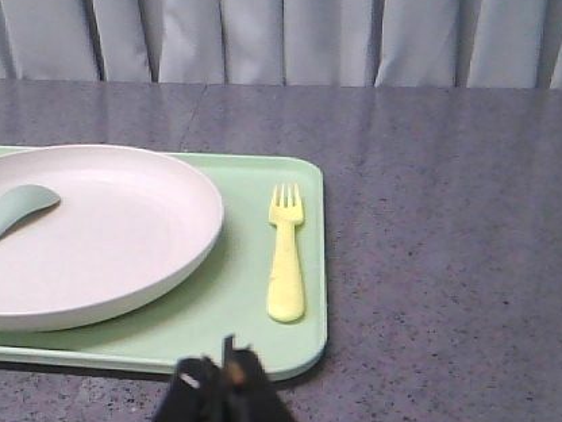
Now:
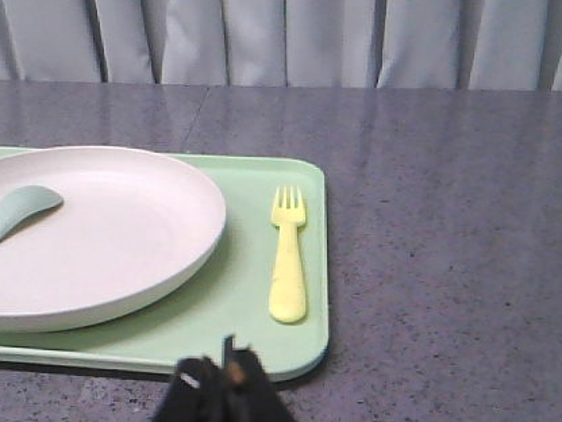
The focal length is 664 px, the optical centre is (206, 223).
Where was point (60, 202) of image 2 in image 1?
[57, 201]
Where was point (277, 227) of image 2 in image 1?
[275, 226]
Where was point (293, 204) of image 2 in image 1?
[291, 203]
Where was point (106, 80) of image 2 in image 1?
[103, 79]
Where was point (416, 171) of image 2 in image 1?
[414, 169]
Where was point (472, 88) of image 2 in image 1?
[470, 86]
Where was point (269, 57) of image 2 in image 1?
[267, 55]
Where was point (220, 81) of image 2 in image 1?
[218, 80]
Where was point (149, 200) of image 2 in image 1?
[146, 199]
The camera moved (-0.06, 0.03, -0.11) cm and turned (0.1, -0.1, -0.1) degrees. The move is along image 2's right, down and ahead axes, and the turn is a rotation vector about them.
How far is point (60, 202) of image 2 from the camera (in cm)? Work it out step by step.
Match in image 1: (57, 201)
Lens distortion: small
With the camera's turn undone = (57, 201) rotated by (-0.1, 0.1, 0.1) degrees = (58, 202)
Disparity in x = 58 - 60 = -2 px, too small to triangulate
Estimated depth ≈ 52.6 cm
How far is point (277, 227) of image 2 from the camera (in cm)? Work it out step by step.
Match in image 1: (275, 226)
Lens distortion: small
With the camera's turn undone = (275, 226) rotated by (-0.1, 0.1, 0.1) degrees = (276, 227)
Disparity in x = 276 - 277 = -1 px, too small to triangulate
Estimated depth ≈ 48.5 cm
